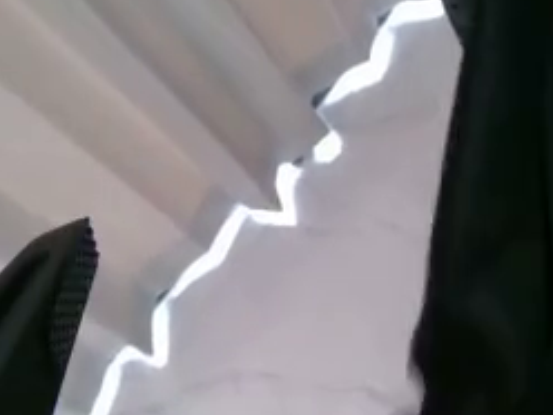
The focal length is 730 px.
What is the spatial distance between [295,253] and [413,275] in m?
0.279

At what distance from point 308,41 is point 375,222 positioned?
43.8 cm

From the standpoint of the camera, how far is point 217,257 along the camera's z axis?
5.194ft

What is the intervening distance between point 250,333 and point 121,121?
0.469 metres

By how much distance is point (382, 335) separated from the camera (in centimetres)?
125.3

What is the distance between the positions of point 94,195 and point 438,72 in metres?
0.754

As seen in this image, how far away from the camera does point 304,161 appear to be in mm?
1613

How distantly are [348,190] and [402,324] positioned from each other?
35.4cm

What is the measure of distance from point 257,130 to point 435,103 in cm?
37.3

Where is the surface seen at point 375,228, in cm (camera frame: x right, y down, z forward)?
(19.2, 4.4, 140.1)

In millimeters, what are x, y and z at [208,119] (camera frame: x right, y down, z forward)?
(-132, -168, 1442)

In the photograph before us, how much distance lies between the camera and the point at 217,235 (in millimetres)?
1597

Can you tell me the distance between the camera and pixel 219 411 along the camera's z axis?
53.14 inches

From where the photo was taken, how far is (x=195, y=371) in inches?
56.50

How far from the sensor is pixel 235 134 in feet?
4.899

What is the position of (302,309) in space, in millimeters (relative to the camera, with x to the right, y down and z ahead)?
(49, 198, 1386)

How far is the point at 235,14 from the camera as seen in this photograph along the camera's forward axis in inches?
54.61

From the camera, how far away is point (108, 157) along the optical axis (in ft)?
4.456
